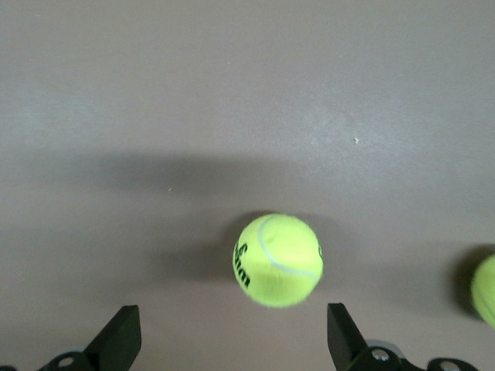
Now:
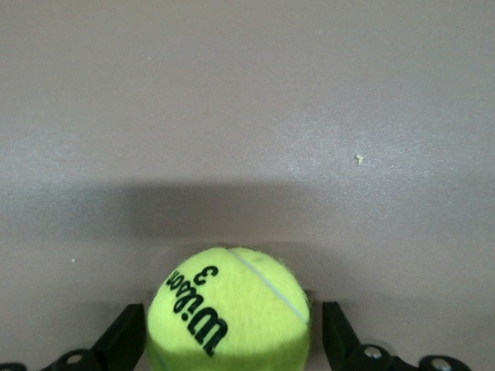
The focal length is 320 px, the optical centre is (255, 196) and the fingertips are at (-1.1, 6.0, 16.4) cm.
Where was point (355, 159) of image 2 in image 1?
[353, 140]
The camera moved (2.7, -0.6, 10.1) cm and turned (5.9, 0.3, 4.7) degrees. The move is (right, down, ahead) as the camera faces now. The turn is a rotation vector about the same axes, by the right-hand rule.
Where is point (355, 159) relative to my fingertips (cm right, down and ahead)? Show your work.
In image 1: (353, 140)
Lens distortion: small
With the camera's turn undone = (353, 140) rotated by (-5.9, -0.3, -4.7) degrees = (346, 166)
Parallax in x = 346 − 355 = -9 px, too small to triangulate
Estimated depth ≈ 15.7 cm
Right of the camera = (x − centre x) × depth ÷ focal length = (355 − 255) × 15.7 ÷ 320 = 4.9 cm
Down from the camera = (y − centre y) × depth ÷ focal length = (159 − 196) × 15.7 ÷ 320 = -1.8 cm
From the fingertips = (right, down, depth) − fingertips = (4.9, -1.8, 15.7) − (-1.1, 6.0, 16.4) = (6.0, -7.8, -0.7) cm
Between the fingers? no
